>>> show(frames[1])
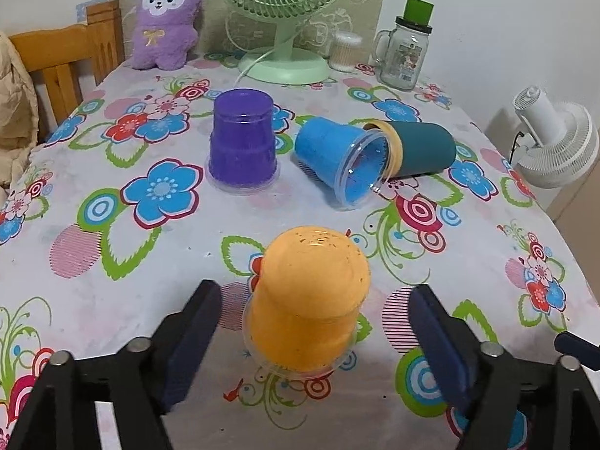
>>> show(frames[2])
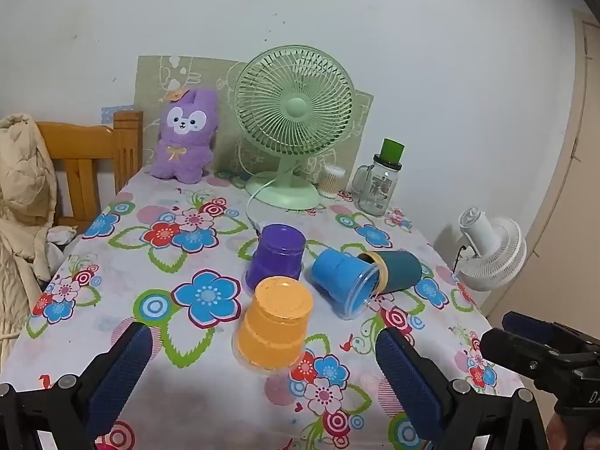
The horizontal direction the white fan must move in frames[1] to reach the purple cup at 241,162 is left.
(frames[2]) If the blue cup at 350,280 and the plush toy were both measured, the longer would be the plush toy.
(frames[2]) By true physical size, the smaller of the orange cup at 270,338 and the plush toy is the orange cup.
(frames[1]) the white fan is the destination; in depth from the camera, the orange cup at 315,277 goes farther
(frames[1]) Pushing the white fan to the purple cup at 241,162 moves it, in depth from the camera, closer
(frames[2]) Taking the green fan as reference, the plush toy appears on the left side in the photo.
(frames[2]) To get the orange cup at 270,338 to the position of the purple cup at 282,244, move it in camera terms 0.6 in right, 3.3 in up and 3.0 in forward.
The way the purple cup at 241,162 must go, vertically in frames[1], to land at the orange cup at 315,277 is down.
